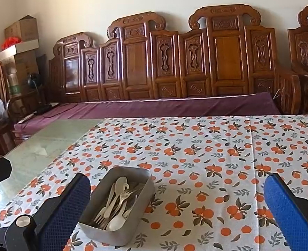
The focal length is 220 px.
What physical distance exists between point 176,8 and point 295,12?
0.90m

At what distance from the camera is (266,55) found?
1.27 meters

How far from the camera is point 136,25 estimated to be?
1.57 meters

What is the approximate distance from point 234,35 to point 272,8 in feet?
1.20

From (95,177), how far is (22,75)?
1801 mm

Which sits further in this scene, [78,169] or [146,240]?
[78,169]

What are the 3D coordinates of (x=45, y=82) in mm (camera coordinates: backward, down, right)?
(-2103, -449, -1196)

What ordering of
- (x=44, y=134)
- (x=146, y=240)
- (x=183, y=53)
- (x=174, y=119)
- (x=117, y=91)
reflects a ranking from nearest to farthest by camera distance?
1. (x=146, y=240)
2. (x=174, y=119)
3. (x=44, y=134)
4. (x=183, y=53)
5. (x=117, y=91)

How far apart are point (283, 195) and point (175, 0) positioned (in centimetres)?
166.3

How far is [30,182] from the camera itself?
649 mm

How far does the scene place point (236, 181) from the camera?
0.51m

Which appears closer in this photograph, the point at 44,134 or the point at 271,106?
the point at 44,134

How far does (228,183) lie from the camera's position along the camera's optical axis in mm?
505

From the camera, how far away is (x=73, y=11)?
1.77 m

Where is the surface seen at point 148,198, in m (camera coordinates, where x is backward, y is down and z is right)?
(-0.496, 0.174, -0.016)

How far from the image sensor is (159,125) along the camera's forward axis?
90.4 cm

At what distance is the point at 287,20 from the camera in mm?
1178
